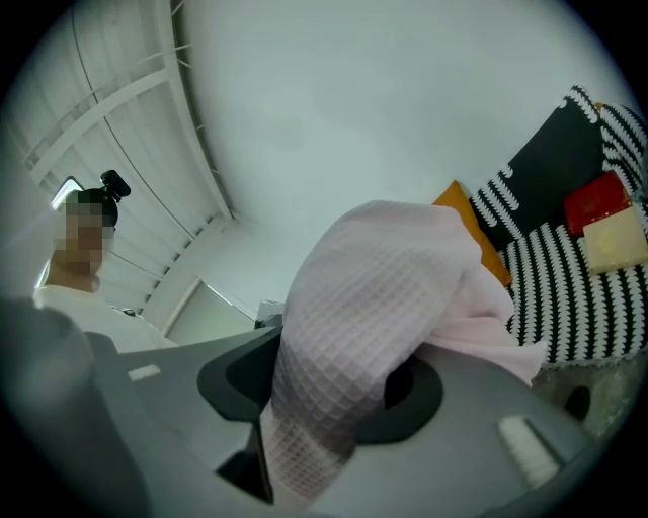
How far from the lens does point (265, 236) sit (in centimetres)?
234.8

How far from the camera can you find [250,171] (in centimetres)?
136.9

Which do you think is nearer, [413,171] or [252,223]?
[413,171]

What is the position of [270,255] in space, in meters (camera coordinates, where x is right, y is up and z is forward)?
(-0.752, 0.019, 2.231)

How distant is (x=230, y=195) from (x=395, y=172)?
2.206 m

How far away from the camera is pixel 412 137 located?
557mm

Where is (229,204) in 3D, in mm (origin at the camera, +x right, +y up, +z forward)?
(-1538, 871, 2283)

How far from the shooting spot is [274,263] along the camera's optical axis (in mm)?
2189

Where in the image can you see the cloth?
(363, 303)

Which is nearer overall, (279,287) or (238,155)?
(238,155)

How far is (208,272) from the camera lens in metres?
2.016

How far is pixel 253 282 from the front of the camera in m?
2.055

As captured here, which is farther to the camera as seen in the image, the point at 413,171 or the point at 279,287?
the point at 279,287

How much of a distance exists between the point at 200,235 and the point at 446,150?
303.7 centimetres

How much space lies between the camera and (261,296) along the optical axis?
1995mm

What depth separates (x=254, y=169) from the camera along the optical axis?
131.8 centimetres

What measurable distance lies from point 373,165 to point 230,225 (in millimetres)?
2406

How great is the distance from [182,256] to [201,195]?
1.008 metres
